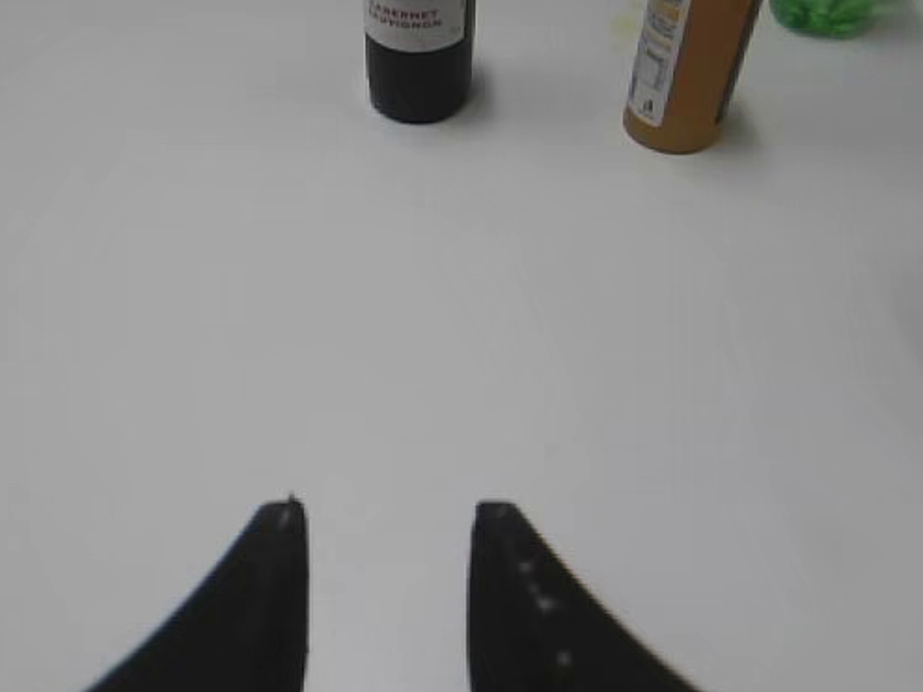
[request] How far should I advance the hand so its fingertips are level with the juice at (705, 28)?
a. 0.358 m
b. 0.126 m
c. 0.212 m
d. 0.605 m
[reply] a
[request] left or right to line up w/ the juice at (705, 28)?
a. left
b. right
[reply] b
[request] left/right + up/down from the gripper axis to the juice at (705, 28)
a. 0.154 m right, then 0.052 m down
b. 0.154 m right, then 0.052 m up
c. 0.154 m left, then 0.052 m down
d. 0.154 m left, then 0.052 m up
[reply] b
